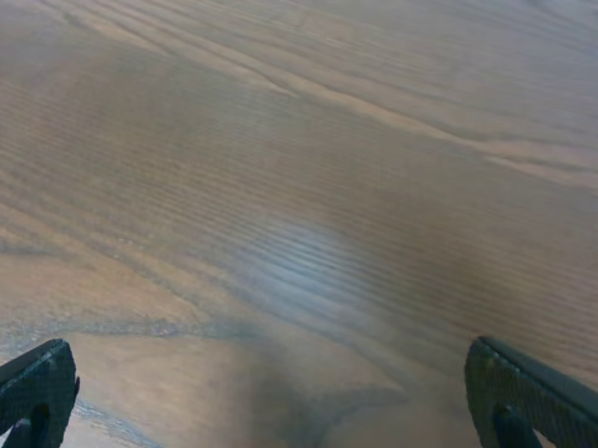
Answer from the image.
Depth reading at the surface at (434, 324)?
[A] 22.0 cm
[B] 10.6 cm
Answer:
A
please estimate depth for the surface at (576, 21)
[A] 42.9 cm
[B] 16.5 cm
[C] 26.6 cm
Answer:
A
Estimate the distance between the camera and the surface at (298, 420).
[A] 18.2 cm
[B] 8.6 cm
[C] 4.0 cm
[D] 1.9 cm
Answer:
A
